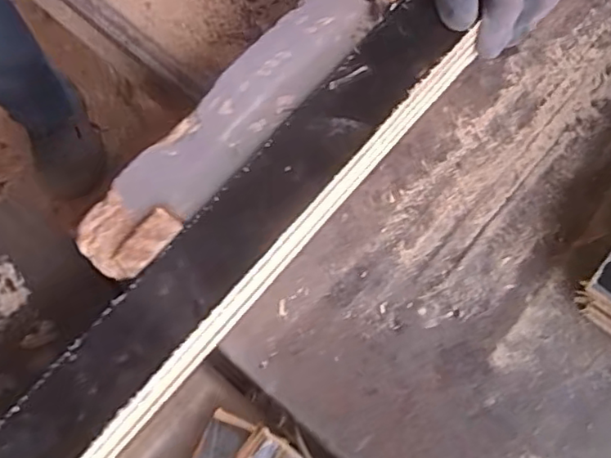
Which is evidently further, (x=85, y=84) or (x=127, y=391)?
(x=85, y=84)

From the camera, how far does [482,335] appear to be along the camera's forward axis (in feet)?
1.292

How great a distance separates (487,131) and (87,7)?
1.218 ft

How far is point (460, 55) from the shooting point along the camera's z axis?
403mm

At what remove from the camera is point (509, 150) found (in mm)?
423

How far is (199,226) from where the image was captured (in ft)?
1.235

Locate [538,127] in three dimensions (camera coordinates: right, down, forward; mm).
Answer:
(178, -78, 423)

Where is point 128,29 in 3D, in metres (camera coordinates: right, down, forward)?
(-0.148, -0.177, 0.551)

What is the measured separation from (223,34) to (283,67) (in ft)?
0.579

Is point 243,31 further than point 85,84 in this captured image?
No

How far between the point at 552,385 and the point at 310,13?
0.991 ft

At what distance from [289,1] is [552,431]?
1.446 ft

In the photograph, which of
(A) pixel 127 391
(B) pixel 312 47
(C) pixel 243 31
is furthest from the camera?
(C) pixel 243 31

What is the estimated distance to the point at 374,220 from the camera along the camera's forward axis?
0.426 metres

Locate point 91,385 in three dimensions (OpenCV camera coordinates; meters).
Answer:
(-0.114, 0.086, 0.366)

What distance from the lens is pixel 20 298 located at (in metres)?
0.457

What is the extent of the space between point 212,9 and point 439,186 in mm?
290

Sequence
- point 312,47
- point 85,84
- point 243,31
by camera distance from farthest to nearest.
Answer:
point 85,84
point 243,31
point 312,47

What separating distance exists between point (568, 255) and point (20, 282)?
38.3cm

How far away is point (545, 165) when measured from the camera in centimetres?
41.7

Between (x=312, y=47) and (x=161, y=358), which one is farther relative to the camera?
(x=312, y=47)

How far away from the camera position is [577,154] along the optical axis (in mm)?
413

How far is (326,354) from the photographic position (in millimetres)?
409
